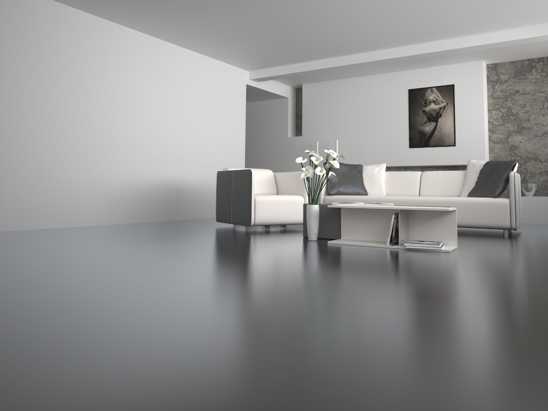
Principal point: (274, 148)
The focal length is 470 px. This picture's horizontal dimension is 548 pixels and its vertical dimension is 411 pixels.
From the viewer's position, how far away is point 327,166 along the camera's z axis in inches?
161

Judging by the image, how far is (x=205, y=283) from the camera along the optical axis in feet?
7.13

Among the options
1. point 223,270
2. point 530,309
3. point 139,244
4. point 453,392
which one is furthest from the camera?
point 139,244

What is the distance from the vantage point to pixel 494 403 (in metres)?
0.97

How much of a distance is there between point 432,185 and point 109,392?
5372mm

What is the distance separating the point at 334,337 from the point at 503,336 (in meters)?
0.52

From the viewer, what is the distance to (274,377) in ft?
3.60

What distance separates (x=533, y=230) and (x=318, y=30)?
11.7 feet

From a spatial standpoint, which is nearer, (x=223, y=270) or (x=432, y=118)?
(x=223, y=270)

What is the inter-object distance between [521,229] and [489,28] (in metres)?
2.51

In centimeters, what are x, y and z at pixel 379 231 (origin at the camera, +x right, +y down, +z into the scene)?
(89, 70, 398)

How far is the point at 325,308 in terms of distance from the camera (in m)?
1.74

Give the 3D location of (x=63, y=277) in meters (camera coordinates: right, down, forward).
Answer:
(-1.02, 0.63, 2.29)

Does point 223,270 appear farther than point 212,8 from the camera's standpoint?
No

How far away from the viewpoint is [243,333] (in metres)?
1.42

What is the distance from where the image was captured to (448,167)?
7.80 metres

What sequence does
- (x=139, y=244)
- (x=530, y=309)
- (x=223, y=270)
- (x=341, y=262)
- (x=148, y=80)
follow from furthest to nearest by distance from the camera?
(x=148, y=80) → (x=139, y=244) → (x=341, y=262) → (x=223, y=270) → (x=530, y=309)

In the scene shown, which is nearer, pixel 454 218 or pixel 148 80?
pixel 454 218

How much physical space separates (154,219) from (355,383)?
554 centimetres

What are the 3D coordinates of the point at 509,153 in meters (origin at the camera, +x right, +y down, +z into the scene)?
(3.66, 0.08, 7.32)

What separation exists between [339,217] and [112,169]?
3.02 m

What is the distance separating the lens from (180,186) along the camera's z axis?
672 centimetres

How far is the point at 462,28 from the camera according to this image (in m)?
5.96
